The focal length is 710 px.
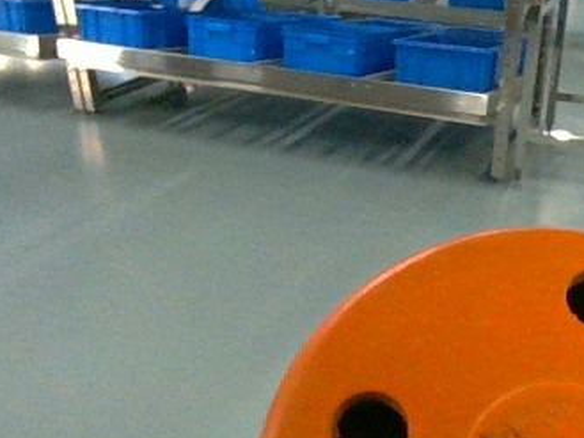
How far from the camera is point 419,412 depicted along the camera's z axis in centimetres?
7.8

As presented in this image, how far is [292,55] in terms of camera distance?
270.6cm

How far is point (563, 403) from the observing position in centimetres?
7.5

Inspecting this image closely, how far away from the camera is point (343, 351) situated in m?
0.08

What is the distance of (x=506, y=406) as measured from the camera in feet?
0.25

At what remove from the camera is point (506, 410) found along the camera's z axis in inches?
2.99

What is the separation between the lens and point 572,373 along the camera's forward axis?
77 mm

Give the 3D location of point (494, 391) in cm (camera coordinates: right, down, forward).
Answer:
(2.3, 2.0, 7.8)

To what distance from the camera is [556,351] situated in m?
0.08

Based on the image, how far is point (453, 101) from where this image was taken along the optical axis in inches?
94.45
